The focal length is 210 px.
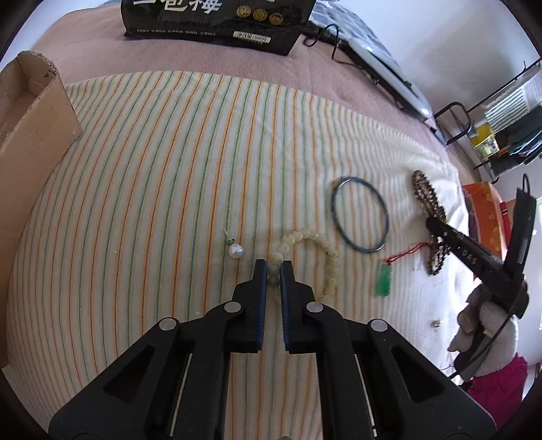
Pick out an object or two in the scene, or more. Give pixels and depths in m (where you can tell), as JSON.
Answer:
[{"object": "blue bangle", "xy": [359, 213]}, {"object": "cream bead bracelet", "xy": [314, 242]}, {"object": "red cord", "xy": [404, 254]}, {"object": "striped towel", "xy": [162, 162], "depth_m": 0.125}, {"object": "pearl earring", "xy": [235, 249], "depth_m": 0.125}, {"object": "cardboard box", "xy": [30, 112]}]

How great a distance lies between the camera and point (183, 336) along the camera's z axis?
0.206ft

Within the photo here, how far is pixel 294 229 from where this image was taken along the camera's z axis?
0.480 ft

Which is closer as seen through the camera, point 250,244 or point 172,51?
point 250,244

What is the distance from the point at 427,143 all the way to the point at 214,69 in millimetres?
389

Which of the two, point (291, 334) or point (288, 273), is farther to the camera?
point (288, 273)

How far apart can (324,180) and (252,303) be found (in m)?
0.121

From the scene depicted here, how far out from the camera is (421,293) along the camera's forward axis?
0.601ft

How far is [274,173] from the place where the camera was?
0.154 m

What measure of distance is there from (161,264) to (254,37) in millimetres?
262

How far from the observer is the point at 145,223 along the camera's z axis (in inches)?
4.38

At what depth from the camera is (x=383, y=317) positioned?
15.4 centimetres

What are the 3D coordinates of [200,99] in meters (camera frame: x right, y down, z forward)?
(-0.060, -0.096, 0.150)

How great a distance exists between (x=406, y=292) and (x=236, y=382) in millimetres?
180

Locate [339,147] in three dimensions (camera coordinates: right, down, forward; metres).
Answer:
(0.067, -0.065, 0.190)

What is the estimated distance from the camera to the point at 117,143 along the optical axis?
115 mm

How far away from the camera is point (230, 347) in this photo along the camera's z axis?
0.209 feet
